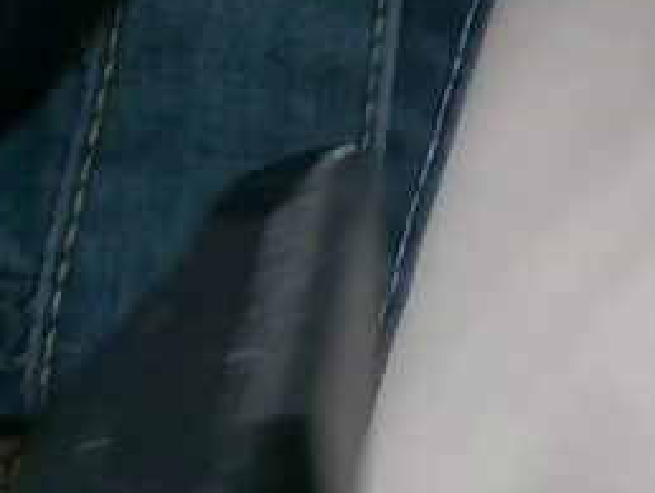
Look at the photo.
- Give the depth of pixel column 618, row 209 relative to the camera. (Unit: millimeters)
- 164 millimeters
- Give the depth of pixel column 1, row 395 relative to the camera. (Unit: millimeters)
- 130 millimeters
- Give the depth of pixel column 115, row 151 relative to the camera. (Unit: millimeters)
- 135 millimeters
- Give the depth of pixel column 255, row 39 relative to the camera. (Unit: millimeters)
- 139 millimeters
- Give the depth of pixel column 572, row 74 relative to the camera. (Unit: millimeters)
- 166 millimeters
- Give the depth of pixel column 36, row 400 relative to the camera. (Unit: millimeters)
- 129 millimeters
